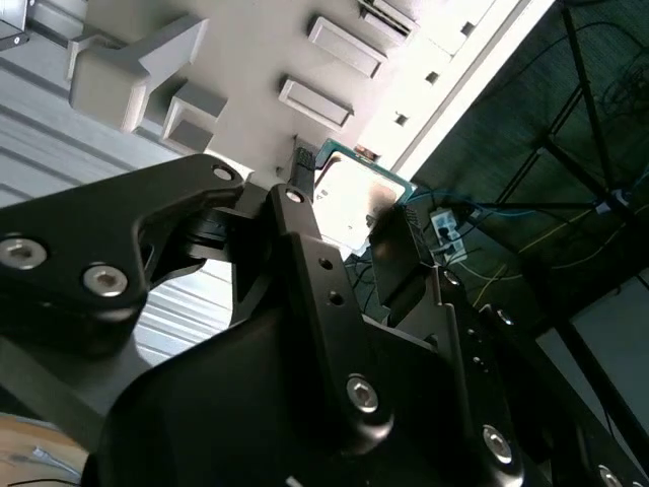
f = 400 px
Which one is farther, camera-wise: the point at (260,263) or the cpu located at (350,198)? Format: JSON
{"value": "cpu located at (350,198)"}
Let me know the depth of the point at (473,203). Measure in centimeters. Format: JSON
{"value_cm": 124.9}
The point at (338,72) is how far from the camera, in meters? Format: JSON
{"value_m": 0.302}
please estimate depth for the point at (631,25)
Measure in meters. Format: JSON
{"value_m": 1.034}
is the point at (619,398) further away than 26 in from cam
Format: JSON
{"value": true}
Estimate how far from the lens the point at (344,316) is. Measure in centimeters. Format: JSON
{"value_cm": 7.9}
